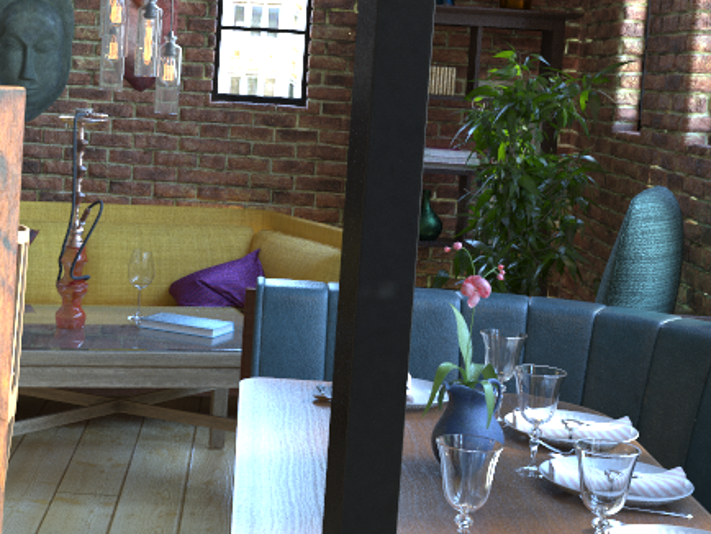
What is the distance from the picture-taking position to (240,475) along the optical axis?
8.42ft

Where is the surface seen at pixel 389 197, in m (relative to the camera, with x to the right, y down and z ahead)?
(0.01, -0.01, 0.27)

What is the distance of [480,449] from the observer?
219 cm

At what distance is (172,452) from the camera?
5125 millimetres

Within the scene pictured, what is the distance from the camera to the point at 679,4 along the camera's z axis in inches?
188

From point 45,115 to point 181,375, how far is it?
2.12 metres

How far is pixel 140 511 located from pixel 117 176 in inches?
82.7

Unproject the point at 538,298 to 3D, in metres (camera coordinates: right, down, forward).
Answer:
(0.47, 0.08, 3.82)

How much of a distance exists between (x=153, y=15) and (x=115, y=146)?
173 cm

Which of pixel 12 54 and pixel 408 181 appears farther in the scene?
pixel 12 54

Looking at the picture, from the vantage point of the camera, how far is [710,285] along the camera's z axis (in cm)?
434

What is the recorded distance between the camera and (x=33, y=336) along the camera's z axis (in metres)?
4.41

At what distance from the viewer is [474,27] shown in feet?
19.6

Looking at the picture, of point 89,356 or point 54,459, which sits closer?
point 89,356

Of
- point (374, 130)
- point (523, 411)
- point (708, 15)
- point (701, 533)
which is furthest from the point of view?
point (708, 15)

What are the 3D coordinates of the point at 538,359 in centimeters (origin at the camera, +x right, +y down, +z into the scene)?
(46, 23, 372)

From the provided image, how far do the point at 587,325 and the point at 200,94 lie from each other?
9.45 ft

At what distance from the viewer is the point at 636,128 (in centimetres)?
561

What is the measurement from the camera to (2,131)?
30 centimetres

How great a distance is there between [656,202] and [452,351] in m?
0.79

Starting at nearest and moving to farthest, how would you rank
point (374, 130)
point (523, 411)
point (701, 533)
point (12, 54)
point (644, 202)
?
point (374, 130) → point (701, 533) → point (523, 411) → point (644, 202) → point (12, 54)

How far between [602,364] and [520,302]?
0.26 metres

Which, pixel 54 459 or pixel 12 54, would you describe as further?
pixel 12 54
